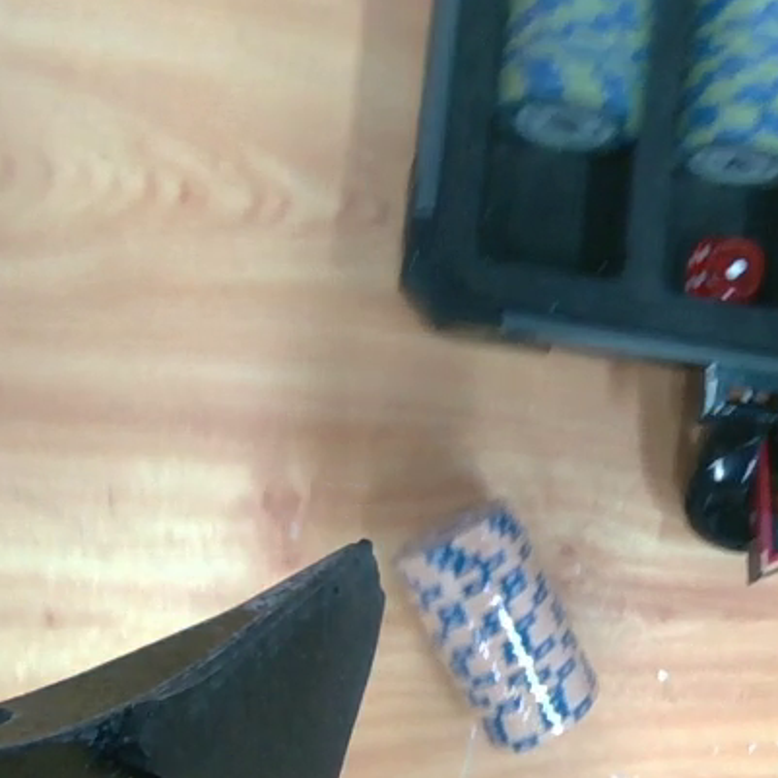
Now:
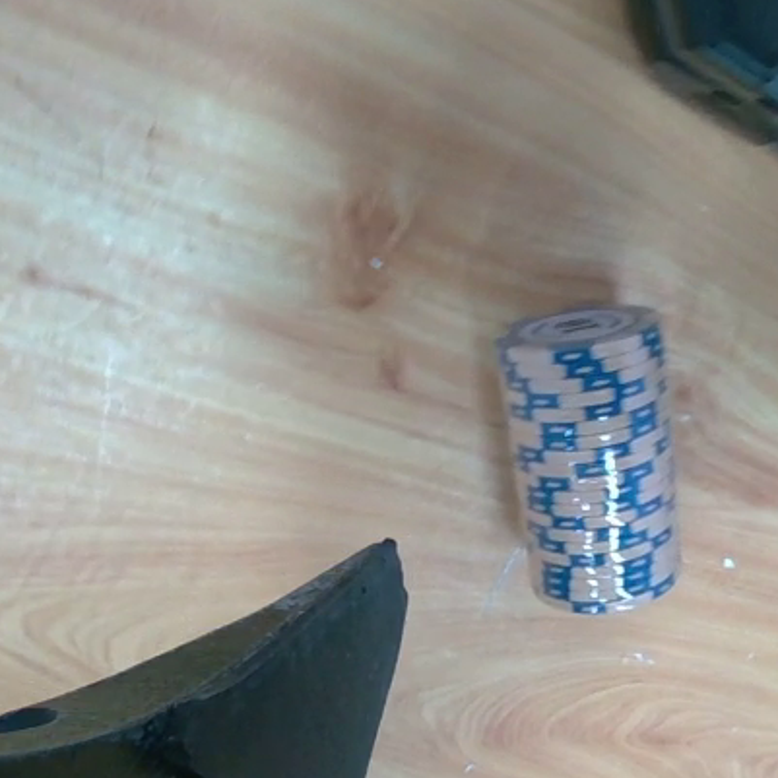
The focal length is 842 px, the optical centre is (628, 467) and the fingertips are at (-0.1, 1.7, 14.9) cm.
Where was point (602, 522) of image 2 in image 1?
[512, 671]
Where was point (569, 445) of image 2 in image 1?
[462, 620]
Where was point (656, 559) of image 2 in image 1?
[566, 688]
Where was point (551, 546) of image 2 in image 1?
[480, 703]
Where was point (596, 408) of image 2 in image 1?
[471, 587]
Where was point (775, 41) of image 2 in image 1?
[498, 293]
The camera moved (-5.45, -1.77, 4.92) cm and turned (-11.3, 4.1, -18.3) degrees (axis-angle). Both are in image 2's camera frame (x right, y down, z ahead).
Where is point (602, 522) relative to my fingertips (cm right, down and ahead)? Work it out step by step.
Same point in image 1: (512, 671)
Lens distortion: small
With the camera's turn undone = (512, 671) rotated by (11.3, -4.1, 18.3) degrees = (422, 450)
Parallax in x = 422 - 602 = -180 px
Pixels from centre = 422 - 628 = -206 px
Depth = (focal length × move right - pixels from centre × move ahead) / parallax = (842 × (-5.45) - (-206) × 4.92) / (-180) = (-4588.9 - (-1013.52)) / (-180) = -3575.38 / (-180) = 19.9 cm
Right of the camera = (x - centre x) × depth / focal length = (602 - 628) × 19.9 / 842 = -0.6 cm
Down from the camera = (y - centre y) × depth / focal length = (522 - 467) × 19.9 / 842 = 1.3 cm
Offset = (right, down, depth) - fingertips = (-0.6, 1.3, 19.9) - (-0.1, 1.7, 14.9) = (-0.5, -0.4, 5.0) cm
Between the fingers? no
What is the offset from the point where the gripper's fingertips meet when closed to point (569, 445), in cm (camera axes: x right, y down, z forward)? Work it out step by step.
Same point in image 1: (462, 620)
Lens distortion: small
With the camera's turn undone = (462, 620) rotated by (11.3, -4.1, 18.3) degrees = (387, 387)
Parallax in x = 387 - 569 = -182 px
Pixels from centre = 387 - 628 = -241 px
Depth = (focal length × move right - pixels from centre × move ahead) / parallax = (842 × (-5.45) - (-241) × 4.92) / (-182) = (-4588.9 - (-1185.72)) / (-182) = -3403.18 / (-182) = 18.7 cm
Right of the camera = (x - centre x) × depth / focal length = (569 - 628) × 18.7 / 842 = -1.3 cm
Down from the camera = (y - centre y) × depth / focal length = (445 - 467) × 18.7 / 842 = -0.5 cm
Offset = (right, down, depth) - fingertips = (-1.3, -0.5, 18.7) - (-0.1, 1.7, 14.9) = (-1.2, -2.2, 3.8) cm
Between the fingers? no
